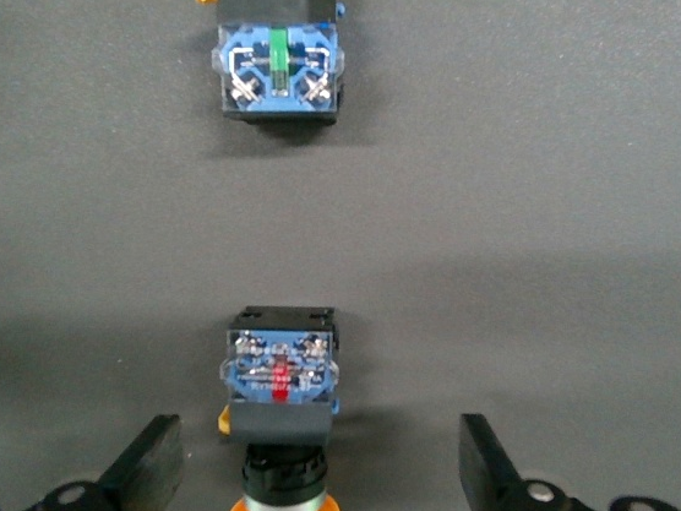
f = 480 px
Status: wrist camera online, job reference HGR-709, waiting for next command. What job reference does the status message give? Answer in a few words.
HGR-709

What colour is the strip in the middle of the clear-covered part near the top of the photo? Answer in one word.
Green

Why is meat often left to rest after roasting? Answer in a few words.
To keep its juices in

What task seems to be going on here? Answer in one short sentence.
The robot seems to be about to pick up one of the electrical switch parts.

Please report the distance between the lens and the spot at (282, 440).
15.2 centimetres.

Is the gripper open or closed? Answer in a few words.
It is open.

